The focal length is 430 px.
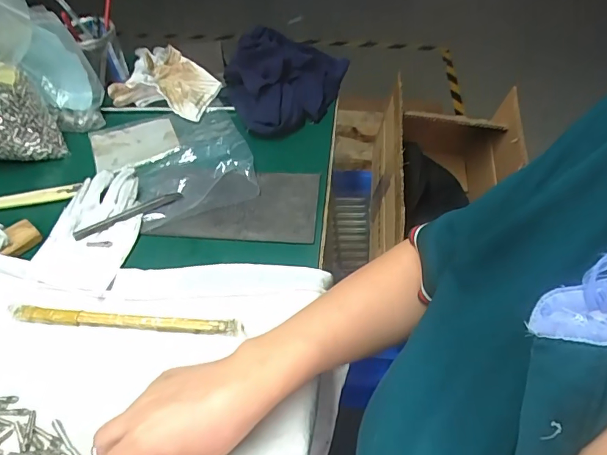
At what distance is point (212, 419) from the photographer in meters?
0.291

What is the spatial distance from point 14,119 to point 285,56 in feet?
1.172

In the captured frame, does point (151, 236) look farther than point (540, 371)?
Yes

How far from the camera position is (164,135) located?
0.599m

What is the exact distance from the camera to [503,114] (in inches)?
27.92

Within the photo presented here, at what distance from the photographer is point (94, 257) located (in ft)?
1.507

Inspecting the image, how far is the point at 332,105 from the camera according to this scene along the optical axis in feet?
2.087

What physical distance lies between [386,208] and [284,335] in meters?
0.392

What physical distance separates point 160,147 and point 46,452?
14.84 inches

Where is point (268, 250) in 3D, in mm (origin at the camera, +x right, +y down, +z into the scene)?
(-38, 25, 460)

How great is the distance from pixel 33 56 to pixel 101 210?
0.876 ft

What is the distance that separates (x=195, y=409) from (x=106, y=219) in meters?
0.281

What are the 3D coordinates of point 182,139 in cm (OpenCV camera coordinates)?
(-16.8, -12.2, 59.4)

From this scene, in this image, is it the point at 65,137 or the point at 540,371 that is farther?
the point at 65,137

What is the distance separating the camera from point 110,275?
44.1 cm

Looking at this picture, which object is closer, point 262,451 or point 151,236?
point 262,451

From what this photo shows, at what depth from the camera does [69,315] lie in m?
0.408

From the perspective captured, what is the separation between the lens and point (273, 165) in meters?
0.545

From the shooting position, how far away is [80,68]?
59.7 cm

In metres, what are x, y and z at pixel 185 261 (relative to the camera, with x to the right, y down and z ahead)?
(-0.124, 0.036, 0.452)

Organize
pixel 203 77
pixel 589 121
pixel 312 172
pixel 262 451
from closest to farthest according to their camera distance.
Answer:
pixel 589 121, pixel 262 451, pixel 312 172, pixel 203 77

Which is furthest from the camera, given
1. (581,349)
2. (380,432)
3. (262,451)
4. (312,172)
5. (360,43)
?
(360,43)
